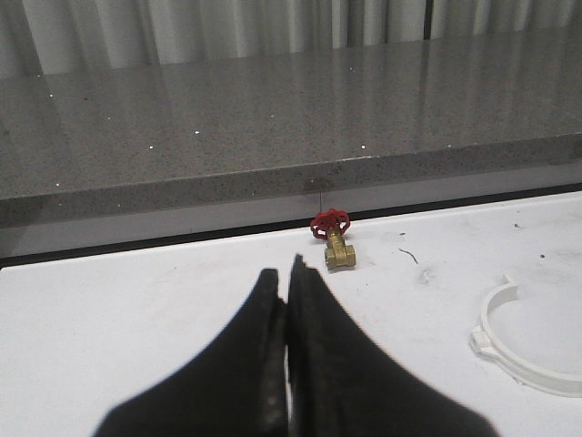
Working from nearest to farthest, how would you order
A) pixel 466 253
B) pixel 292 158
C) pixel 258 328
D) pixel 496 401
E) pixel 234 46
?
pixel 258 328 → pixel 496 401 → pixel 466 253 → pixel 292 158 → pixel 234 46

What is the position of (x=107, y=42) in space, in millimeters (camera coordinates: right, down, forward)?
(-433, -367, 1058)

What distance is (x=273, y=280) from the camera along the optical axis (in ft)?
0.39

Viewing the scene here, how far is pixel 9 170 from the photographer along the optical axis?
0.61m

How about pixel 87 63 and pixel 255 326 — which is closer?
pixel 255 326

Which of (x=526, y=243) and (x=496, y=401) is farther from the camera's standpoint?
(x=526, y=243)

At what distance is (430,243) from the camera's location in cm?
56.3

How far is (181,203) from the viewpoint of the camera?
574 mm

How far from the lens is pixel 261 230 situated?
2.006 ft

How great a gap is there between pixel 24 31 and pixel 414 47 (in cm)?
92.0

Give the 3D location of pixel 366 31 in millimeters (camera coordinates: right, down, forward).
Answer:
(190, -422, 1134)

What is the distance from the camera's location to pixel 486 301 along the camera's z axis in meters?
0.45

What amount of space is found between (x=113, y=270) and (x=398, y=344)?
13.86 inches

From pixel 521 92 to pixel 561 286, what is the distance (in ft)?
1.27

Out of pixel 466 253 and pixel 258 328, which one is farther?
pixel 466 253

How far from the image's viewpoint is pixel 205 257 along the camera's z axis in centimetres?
57.0

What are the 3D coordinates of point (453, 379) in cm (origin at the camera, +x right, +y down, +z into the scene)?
(14.1, 15.8, 39.4)

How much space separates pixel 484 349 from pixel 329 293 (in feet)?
1.18

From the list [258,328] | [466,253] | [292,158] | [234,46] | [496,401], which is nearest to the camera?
[258,328]

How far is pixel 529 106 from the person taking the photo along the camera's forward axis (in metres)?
0.69

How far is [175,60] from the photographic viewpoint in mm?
1094

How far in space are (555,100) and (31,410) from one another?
2.571 feet

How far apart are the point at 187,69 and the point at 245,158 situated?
21.39 inches
